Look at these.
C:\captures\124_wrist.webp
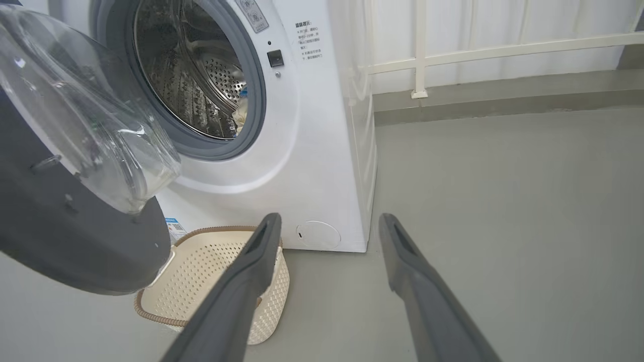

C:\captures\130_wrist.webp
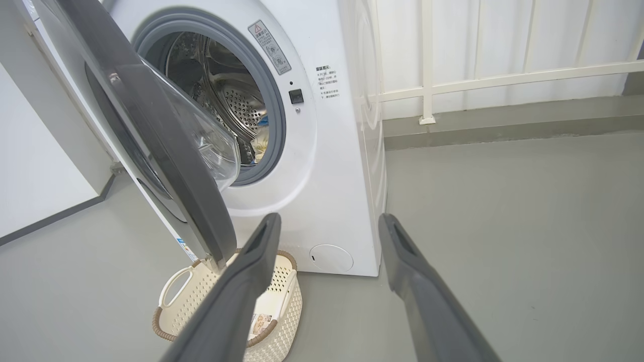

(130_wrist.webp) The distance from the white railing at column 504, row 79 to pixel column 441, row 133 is three hundred twenty-seven millimetres.
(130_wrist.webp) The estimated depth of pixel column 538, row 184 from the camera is seven hundred seventy-five millimetres.
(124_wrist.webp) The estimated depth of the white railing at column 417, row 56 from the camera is one thousand thirty-one millimetres.
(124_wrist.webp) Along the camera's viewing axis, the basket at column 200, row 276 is six hundred fourteen millimetres out.
